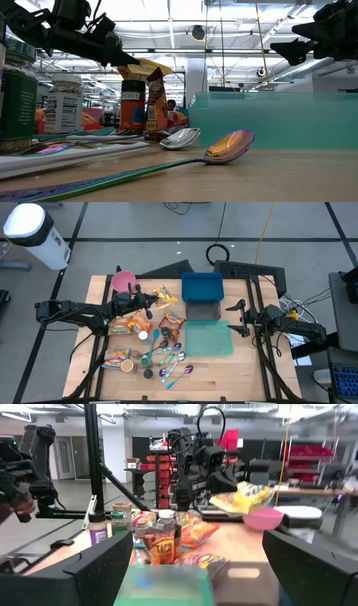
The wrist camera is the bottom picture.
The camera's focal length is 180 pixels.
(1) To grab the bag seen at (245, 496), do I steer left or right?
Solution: I'm going with right.
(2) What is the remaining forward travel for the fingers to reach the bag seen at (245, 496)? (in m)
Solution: Approximately 0.270 m.
